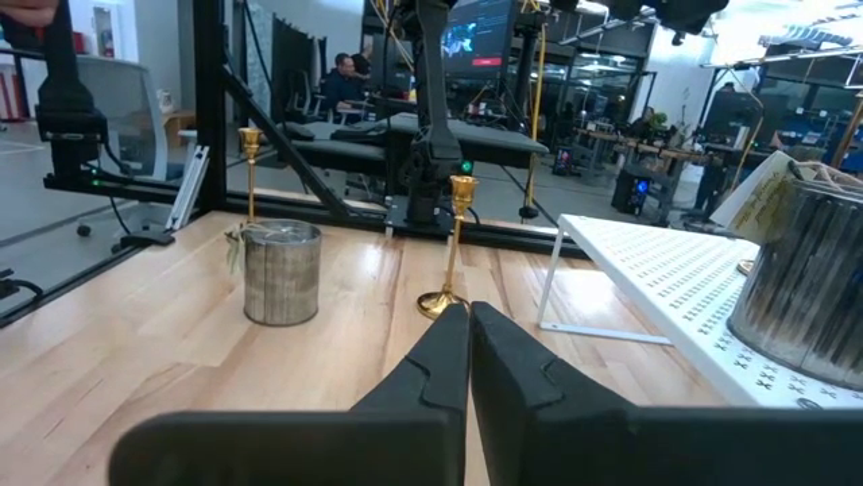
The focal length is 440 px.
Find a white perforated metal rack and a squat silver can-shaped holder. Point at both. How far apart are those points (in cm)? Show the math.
White perforated metal rack: at (672, 267), depth ≈ 36.0 cm
Squat silver can-shaped holder: at (283, 240), depth ≈ 42.6 cm
Offset across the image ≈ 34.2 cm
Depth offset = 42.6 - 36.0 = 6.6 cm
Total distance = √(offset across the image² + depth offset²) = √(34.2² + 6.6²) = 34.8 cm
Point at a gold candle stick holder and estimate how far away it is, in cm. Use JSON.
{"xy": [433, 301], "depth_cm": 53.1}
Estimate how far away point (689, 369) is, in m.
0.476
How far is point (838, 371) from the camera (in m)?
0.214
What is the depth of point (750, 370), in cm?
21.9
